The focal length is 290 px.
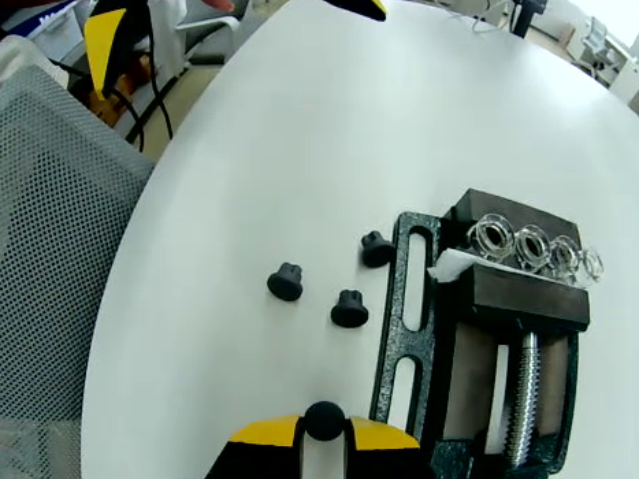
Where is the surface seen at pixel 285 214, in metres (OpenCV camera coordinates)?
(-0.020, -0.015, 0.173)

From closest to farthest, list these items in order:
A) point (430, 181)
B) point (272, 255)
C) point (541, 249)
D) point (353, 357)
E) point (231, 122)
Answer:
point (541, 249), point (353, 357), point (272, 255), point (430, 181), point (231, 122)

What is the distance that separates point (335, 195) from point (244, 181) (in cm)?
6.1

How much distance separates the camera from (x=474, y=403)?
3.86 inches

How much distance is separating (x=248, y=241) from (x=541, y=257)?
0.155 meters

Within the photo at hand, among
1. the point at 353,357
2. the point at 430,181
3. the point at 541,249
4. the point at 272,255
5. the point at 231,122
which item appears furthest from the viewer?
the point at 231,122

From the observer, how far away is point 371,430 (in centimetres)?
8.6

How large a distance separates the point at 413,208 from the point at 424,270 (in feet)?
0.136

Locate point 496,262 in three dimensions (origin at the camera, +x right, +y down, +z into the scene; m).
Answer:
(0.076, 0.007, 0.108)

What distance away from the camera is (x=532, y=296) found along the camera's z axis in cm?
10.1

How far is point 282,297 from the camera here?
147mm

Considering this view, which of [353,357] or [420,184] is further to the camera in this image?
[420,184]

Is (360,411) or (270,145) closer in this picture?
(360,411)

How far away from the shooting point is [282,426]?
87mm

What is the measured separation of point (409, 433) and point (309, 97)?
0.246m

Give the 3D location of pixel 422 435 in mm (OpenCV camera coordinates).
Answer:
(50, 91, 108)

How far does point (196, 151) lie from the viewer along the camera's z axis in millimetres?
203

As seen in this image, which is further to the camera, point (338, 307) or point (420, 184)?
point (420, 184)

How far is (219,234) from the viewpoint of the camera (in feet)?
0.555

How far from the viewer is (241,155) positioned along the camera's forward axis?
0.646 feet

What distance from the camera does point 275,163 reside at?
0.192 m

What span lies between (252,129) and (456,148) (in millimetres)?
155

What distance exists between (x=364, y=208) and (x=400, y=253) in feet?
0.120
